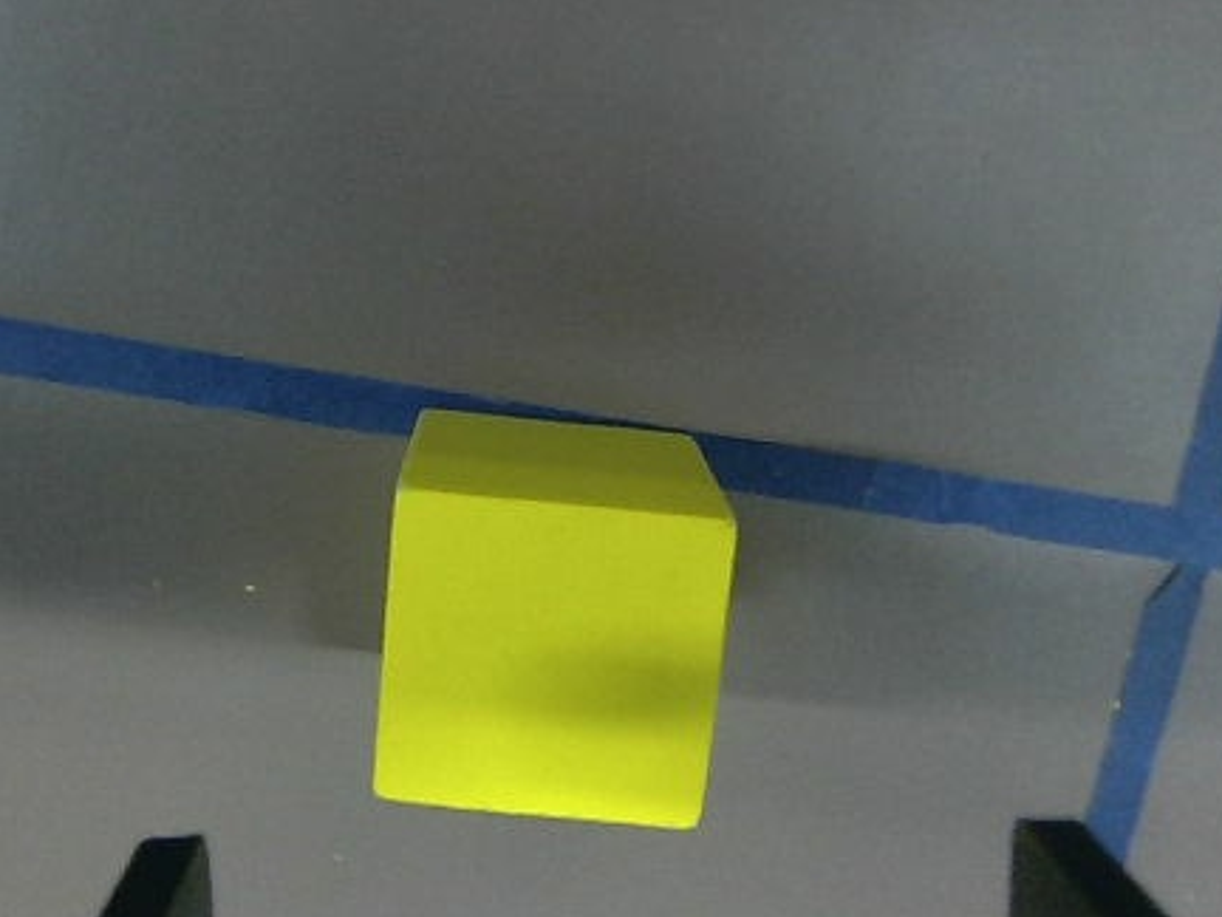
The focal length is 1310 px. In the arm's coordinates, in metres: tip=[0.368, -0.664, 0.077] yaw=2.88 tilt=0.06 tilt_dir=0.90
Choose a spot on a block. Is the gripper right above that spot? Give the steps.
Block: at (555, 621)
Spot straight below the gripper: (593, 763)
Offset right in the image ≈ -0.006 m
Offset up in the image ≈ 0.021 m
Image right, in the arm's axes = (cos(yaw), sin(yaw)) = (cos(2.88), sin(2.88)) = (-0.966, 0.259)
Image up, in the arm's axes = (-sin(yaw), cos(yaw)) = (-0.259, -0.966)
Move = offset right * image right + offset up * image up = -0.006 * (-0.966, 0.259) + 0.021 * (-0.259, -0.966) = (0.000, -0.022) m
Target = tip + move = (0.368, -0.664) + (0.000, -0.022) = (0.368, -0.686) m
Distance to move = sqrt(0.000^2 + (-0.022)^2) = 0.022 m
Lined up (within 0.02 m)? 0.022 >= 0.02, so no
